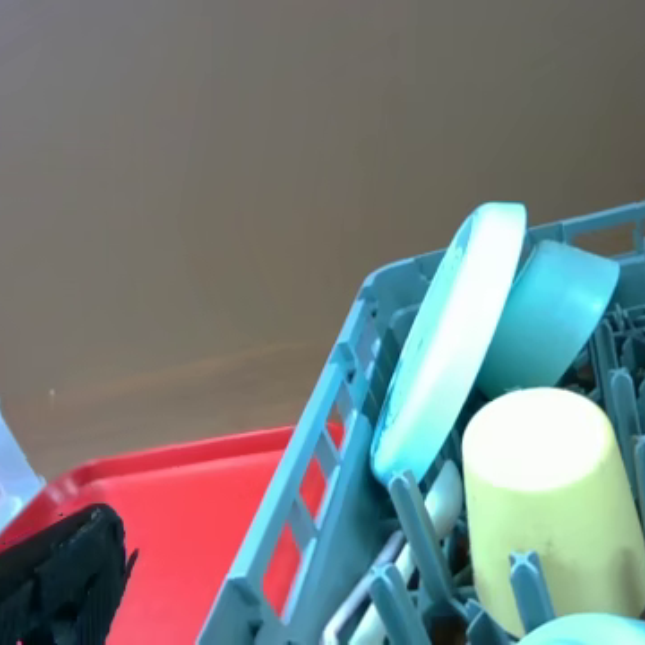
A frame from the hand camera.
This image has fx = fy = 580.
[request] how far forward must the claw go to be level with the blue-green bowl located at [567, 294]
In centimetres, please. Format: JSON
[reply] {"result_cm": 21.8}
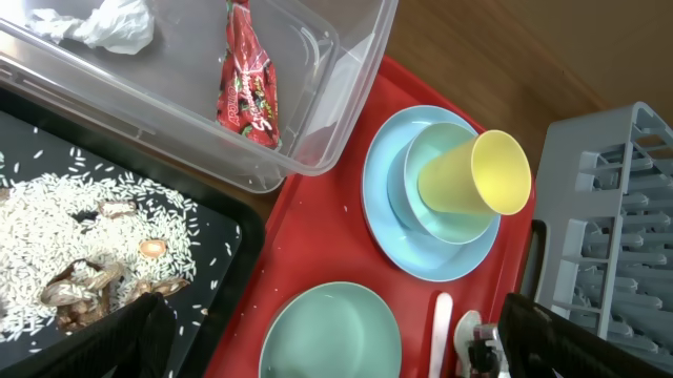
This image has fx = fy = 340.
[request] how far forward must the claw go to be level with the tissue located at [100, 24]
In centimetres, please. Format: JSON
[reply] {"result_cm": 19.4}
